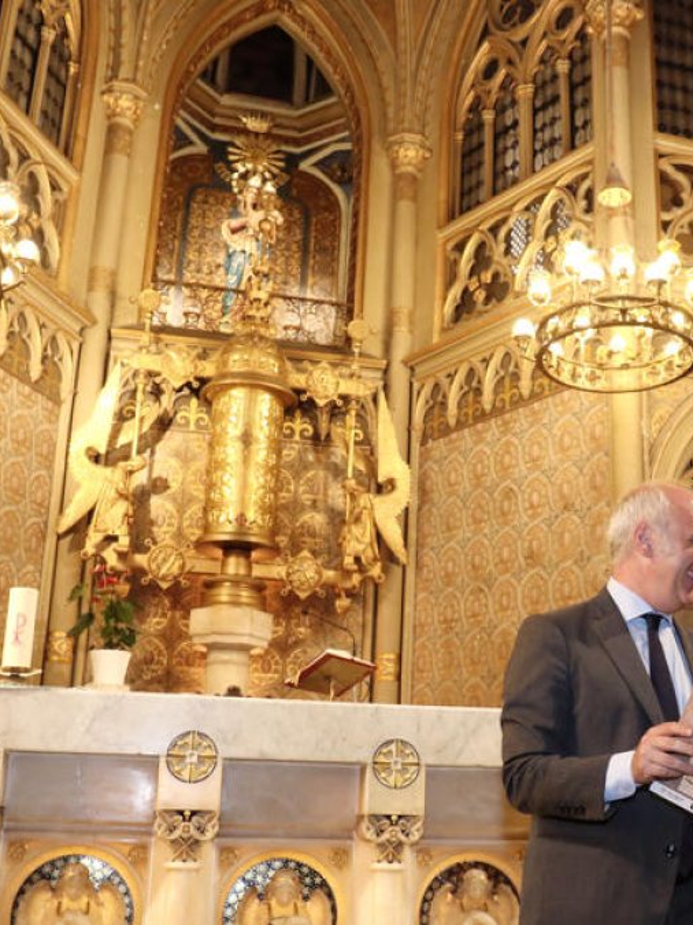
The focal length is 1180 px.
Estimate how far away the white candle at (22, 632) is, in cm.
468.0
